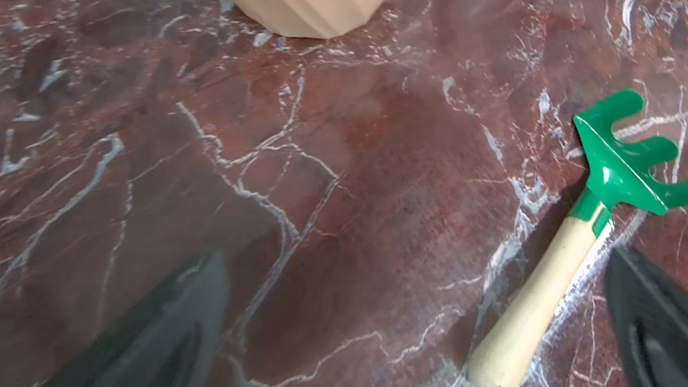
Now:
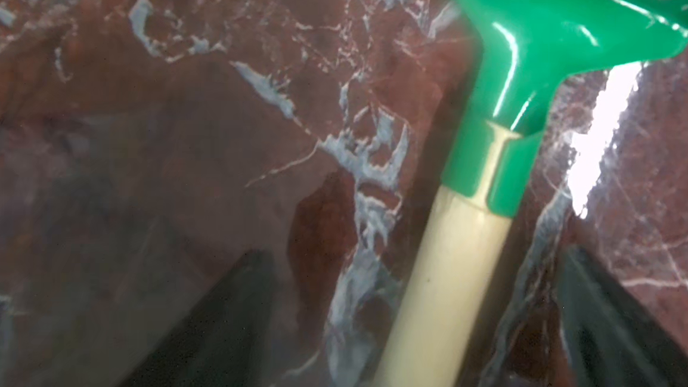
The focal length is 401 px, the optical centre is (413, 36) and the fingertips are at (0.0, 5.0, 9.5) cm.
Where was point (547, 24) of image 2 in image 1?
[615, 177]
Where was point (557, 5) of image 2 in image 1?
[621, 172]
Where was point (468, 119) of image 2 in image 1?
[587, 194]
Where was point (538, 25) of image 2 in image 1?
[612, 176]
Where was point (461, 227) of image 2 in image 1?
[580, 232]
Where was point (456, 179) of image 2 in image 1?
[580, 214]
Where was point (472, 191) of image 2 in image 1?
[588, 220]
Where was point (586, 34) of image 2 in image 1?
[629, 189]
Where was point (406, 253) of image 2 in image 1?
[534, 246]
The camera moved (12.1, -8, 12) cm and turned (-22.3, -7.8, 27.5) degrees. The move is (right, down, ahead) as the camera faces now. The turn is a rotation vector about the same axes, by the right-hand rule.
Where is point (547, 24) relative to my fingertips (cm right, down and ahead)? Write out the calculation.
Same point in image 1: (615, 177)
Lens distortion: small
Corrected for the turn = (615, 177) rotated by (22.3, 7.8, -27.5) degrees = (693, -103)
Parallax in x = 693 - 547 = 146 px
Pixels from centre = 693 - 413 = 280 px
Depth = (focal length * move right - pixels from centre * move ahead) / parallax = (401 * 12.1 - 280 * 12) / 146 = (4852.1 - 3360) / 146 = 1492.1 / 146 = 10.2 cm
Right of the camera = (x - centre x) * depth / focal length = (547 - 413) * 10.2 / 401 = 3.4 cm
Down from the camera = (y - centre y) * depth / focal length = (24 - 36) * 10.2 / 401 = -0.3 cm
From the fingertips = (right, down, depth) - fingertips = (3.4, -0.3, 10.2) - (0.0, 5.0, 9.5) = (3.4, -5.3, 0.7) cm
Is that point where the fingertips would close? no
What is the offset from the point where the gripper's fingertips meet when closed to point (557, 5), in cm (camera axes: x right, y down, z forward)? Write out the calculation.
Same point in image 1: (621, 172)
Lens distortion: small
Corrected for the turn = (621, 172) rotated by (22.3, 7.8, -27.5) degrees = (699, -112)
Parallax in x = 699 - 557 = 142 px
Pixels from centre = 699 - 413 = 286 px
Depth = (focal length * move right - pixels from centre * move ahead) / parallax = (401 * 12.1 - 286 * 12) / 142 = (4852.1 - 3432) / 142 = 1420.1 / 142 = 10.0 cm
Right of the camera = (x - centre x) * depth / focal length = (557 - 413) * 10.0 / 401 = 3.6 cm
Down from the camera = (y - centre y) * depth / focal length = (5 - 36) * 10.0 / 401 = -0.8 cm
From the fingertips = (right, down, depth) - fingertips = (3.6, -0.8, 10.0) - (0.0, 5.0, 9.5) = (3.6, -5.8, 0.5) cm
Is that point where the fingertips would close? no
